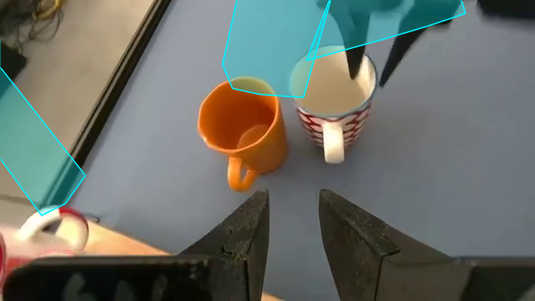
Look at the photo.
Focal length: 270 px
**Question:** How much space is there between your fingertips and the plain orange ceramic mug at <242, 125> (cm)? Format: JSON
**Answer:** {"value_cm": 25.5}

